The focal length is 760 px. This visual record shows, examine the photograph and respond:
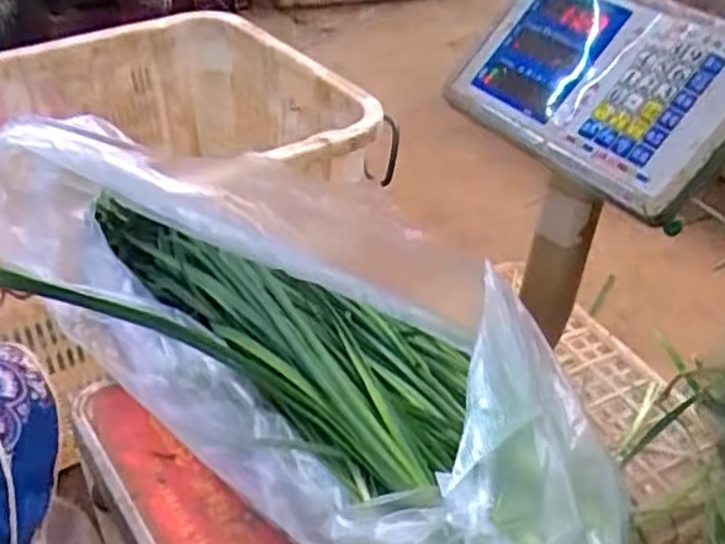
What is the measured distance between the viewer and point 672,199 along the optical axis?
1.749 feet

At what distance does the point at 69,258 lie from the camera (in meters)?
0.580

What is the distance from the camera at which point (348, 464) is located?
1.664ft

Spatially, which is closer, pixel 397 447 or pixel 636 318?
pixel 397 447

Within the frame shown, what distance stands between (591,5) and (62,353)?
617mm

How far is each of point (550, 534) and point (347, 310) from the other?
312 mm

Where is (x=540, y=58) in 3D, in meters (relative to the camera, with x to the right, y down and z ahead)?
(0.151, -0.181, 0.650)

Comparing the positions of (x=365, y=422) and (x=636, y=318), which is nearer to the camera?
(x=365, y=422)

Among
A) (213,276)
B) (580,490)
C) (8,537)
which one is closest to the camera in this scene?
(580,490)

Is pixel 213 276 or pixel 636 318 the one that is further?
pixel 636 318

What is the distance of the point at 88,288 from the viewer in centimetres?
57.0

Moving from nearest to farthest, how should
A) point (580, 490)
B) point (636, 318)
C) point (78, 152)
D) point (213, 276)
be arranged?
point (580, 490) → point (78, 152) → point (213, 276) → point (636, 318)

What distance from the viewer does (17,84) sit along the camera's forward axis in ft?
3.340

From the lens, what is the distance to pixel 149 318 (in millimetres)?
572

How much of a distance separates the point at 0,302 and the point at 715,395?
25.05 inches

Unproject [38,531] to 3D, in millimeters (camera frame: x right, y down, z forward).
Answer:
(-231, 185, 537)

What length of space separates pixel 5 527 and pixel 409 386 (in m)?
0.284

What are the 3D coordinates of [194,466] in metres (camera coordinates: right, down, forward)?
(-0.134, 0.155, 0.601)

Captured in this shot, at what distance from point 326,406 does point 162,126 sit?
85.0cm

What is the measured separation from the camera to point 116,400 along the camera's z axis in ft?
2.112

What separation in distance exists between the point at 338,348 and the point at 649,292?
84.3 centimetres

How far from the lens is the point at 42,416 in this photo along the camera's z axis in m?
0.526

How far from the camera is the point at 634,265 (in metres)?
1.222
